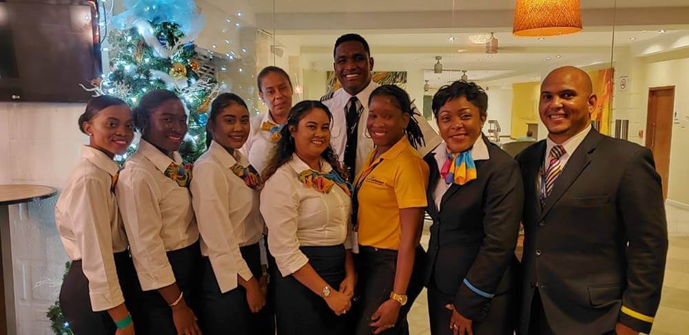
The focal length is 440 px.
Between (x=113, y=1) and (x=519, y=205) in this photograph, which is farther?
(x=113, y=1)

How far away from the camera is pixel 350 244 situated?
193 centimetres

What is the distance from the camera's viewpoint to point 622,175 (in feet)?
4.82

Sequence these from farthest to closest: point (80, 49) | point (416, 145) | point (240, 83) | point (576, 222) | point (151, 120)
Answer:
point (240, 83), point (80, 49), point (416, 145), point (151, 120), point (576, 222)

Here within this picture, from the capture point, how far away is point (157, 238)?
1701mm

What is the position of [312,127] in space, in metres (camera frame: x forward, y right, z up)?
(1.82, -0.13, 0.16)

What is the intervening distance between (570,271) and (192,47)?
2.35m

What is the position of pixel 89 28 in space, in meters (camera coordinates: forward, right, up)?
(2.79, -1.62, 0.88)

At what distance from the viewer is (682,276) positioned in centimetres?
459

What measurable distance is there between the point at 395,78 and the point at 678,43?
13.4ft

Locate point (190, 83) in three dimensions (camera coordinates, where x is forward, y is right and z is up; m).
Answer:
(2.68, -0.94, 0.52)

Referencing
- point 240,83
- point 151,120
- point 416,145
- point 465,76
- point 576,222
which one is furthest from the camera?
point 465,76

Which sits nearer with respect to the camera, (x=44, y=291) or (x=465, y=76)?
(x=44, y=291)

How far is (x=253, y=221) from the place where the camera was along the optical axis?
1.95m

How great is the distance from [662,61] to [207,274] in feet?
24.6

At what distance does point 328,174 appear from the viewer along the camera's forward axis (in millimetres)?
1866

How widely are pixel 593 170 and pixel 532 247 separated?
354mm

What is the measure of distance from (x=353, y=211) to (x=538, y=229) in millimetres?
741

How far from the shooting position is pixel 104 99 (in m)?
1.75

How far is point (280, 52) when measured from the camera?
16.5ft

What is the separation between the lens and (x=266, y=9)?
494 centimetres

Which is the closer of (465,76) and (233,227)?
(233,227)

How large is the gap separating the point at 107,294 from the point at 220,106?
2.83ft
